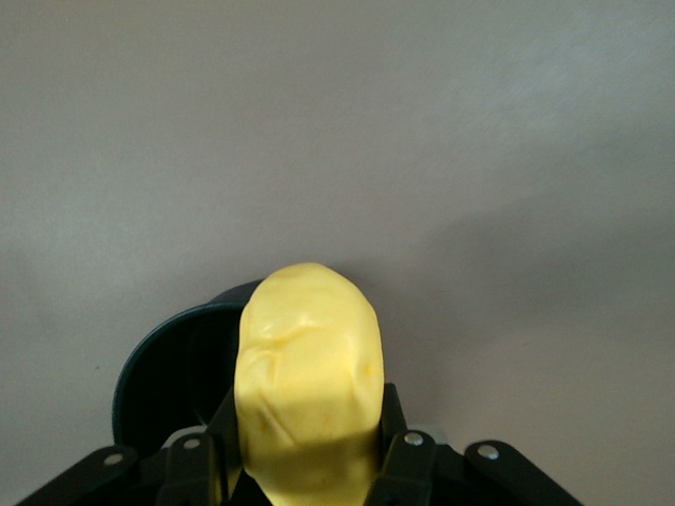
Input: Camera-to-point (81, 354) range? (Unit: centimetres)
Output: 33.6
Input: What's the range from the camera to point (631, 344)? (Unit: centimetres)
Output: 30.0
Input: Could you tell me how far apart point (487, 90) and point (267, 316) really are? (Unit: centimetres)
Output: 23.7
Input: Compare the depth of point (208, 317) and point (267, 316); which is closer to the camera?
Output: point (267, 316)
Input: Give the depth of point (642, 471) relative to the camera. (Unit: centimetres)
Output: 31.3
Input: Quick one: depth of point (487, 90)? (Unit: centimetres)
Output: 28.1
Input: What's the distance to point (422, 331) from the camera position? (Unit: centimetres)
Output: 31.2
Input: Straight-line distance, point (208, 317) to point (422, 331)? (Unit: centimetres)
Output: 16.2
